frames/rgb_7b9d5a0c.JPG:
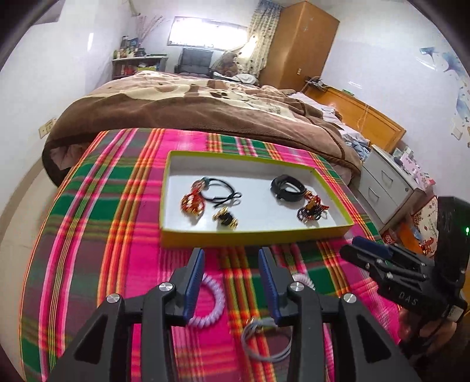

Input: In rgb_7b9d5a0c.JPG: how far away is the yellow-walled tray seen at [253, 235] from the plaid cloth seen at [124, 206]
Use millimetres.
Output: 167
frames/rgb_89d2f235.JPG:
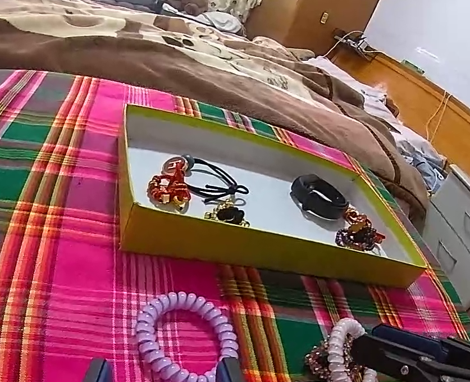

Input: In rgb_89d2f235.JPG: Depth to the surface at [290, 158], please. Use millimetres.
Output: 370
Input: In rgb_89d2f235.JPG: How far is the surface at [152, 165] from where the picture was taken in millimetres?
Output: 281
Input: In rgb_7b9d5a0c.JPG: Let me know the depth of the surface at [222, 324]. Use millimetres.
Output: 142
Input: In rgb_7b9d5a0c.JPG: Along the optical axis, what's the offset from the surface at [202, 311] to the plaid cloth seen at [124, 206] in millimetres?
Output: 58
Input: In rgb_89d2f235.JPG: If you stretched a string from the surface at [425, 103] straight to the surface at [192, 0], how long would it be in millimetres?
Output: 1840
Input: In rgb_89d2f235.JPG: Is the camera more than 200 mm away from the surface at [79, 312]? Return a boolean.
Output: False
